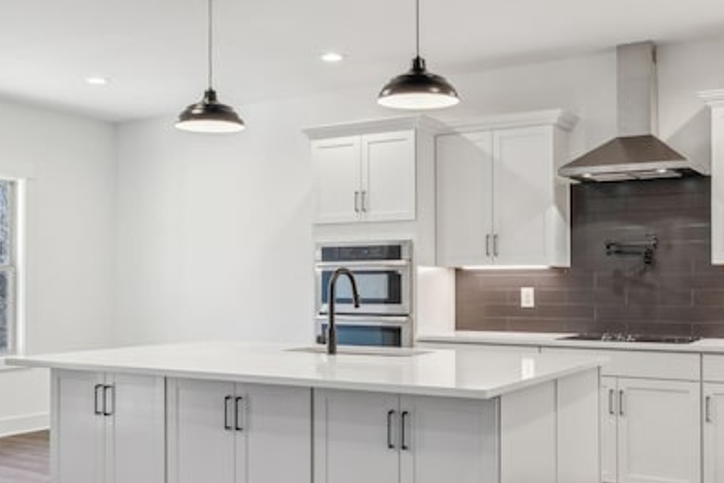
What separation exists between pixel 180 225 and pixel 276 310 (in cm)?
127

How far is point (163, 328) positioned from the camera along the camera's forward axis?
24.5 feet

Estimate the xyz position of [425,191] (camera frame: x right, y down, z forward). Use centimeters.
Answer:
(41, -33, 562)

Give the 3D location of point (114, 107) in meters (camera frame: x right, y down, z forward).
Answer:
(-2.08, -1.12, 7.15)

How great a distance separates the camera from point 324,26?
4.99 metres

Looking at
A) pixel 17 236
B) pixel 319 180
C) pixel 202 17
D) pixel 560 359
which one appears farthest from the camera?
pixel 17 236

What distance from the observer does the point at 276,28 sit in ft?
16.4

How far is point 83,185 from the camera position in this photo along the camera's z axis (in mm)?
7540

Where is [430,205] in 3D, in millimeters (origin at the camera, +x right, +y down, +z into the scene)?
(453, -233, 5686)

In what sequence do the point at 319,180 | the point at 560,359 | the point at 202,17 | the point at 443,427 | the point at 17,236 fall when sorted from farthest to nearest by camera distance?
the point at 17,236, the point at 319,180, the point at 202,17, the point at 560,359, the point at 443,427

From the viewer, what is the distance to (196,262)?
7.30 m

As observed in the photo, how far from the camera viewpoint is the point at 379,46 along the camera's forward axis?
542 centimetres

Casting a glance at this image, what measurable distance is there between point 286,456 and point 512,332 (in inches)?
114

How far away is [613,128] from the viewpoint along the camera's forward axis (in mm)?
5463

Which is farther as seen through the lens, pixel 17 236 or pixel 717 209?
pixel 17 236

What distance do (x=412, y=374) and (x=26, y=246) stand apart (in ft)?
16.3

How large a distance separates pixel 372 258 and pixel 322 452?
8.53 ft

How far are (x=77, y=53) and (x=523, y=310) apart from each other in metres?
3.39

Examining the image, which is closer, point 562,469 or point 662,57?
point 562,469

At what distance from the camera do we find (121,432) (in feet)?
12.0

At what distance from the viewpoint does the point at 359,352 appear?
13.0ft

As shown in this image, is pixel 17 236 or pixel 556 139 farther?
pixel 17 236

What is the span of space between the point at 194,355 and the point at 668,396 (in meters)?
2.58
